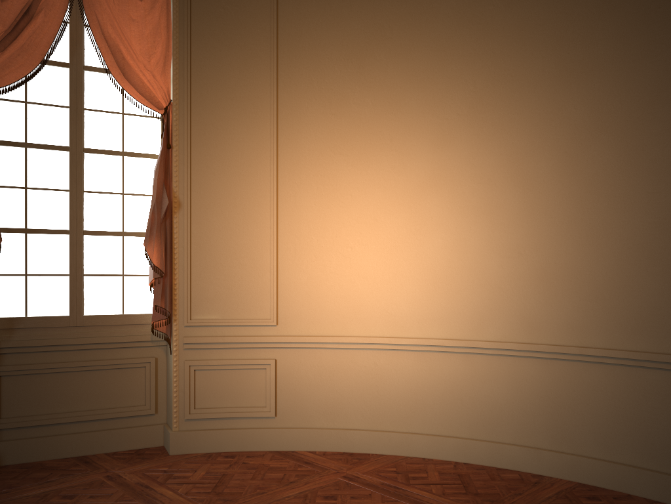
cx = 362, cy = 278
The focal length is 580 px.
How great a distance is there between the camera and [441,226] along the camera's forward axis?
4.31m

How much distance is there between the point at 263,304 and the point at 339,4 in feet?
7.84

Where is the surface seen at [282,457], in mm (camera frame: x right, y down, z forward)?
(-592, 1329, 4324)

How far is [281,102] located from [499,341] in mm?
2457

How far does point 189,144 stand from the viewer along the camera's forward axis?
4.43m

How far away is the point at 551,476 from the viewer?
3.91 meters

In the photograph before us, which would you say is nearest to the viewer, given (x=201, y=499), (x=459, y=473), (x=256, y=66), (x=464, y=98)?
(x=201, y=499)

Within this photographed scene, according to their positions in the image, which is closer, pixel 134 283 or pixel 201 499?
pixel 201 499

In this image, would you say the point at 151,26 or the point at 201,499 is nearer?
the point at 201,499

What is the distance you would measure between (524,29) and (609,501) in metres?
3.13

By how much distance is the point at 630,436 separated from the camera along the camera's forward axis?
11.9 ft

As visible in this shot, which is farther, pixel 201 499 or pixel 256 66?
pixel 256 66

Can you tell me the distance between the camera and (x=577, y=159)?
384 centimetres

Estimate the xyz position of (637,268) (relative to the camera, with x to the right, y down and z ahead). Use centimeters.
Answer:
(171, -6, 360)

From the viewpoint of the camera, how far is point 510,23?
161 inches

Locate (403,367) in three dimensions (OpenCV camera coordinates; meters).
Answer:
(0.31, 0.67, 4.40)

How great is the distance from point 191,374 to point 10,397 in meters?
1.26

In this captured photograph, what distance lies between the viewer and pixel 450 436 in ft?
14.0

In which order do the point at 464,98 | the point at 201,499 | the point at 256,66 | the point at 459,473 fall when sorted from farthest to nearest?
the point at 256,66, the point at 464,98, the point at 459,473, the point at 201,499

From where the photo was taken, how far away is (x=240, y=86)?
4.50 meters

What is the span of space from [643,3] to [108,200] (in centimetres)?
394

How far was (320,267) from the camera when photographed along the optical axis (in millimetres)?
4511

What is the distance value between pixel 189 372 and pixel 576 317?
283 cm
